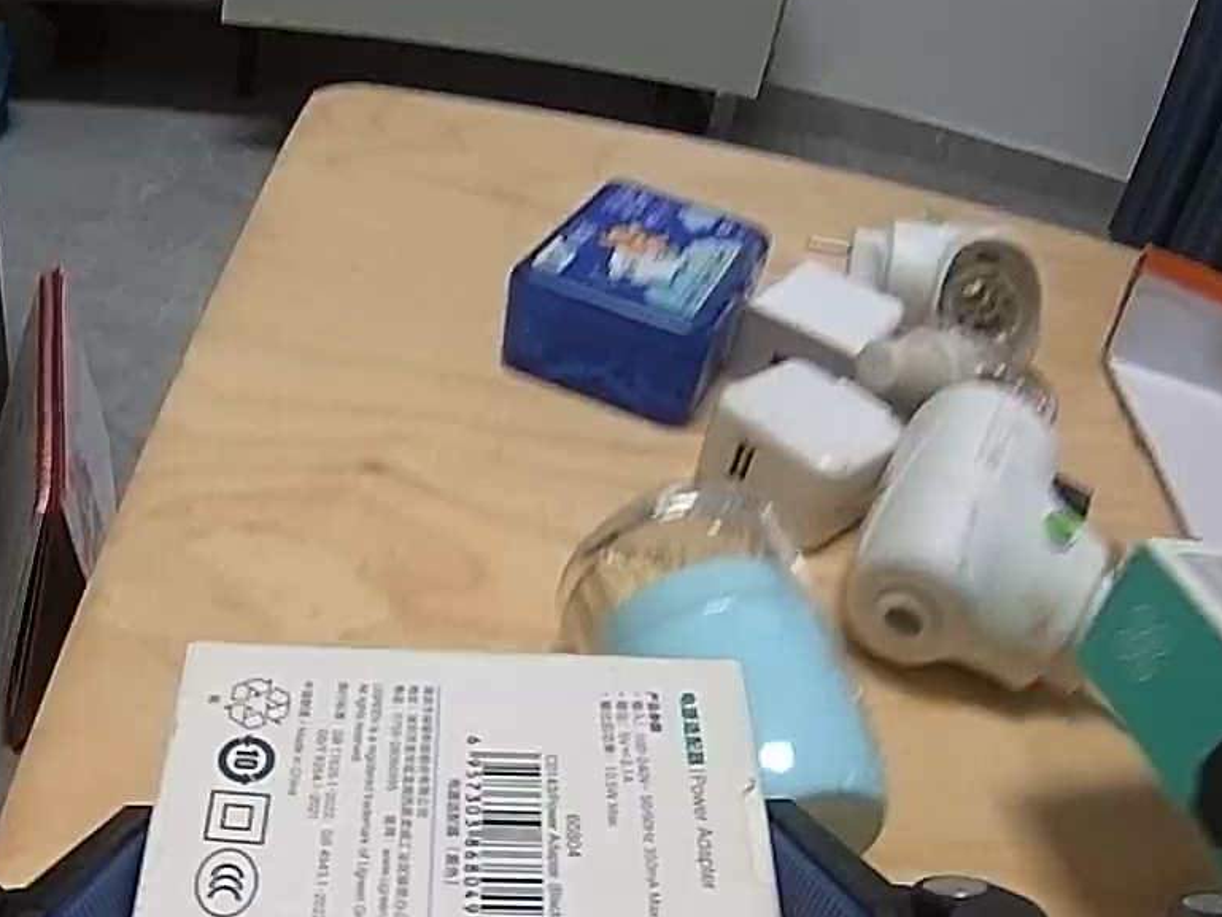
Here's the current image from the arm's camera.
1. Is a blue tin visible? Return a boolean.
True
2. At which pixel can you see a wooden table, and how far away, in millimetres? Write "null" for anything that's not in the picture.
340,363, 325 mm
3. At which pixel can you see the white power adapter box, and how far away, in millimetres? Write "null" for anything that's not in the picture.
460,839, 129 mm
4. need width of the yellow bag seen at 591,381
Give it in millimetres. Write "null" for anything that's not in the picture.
null
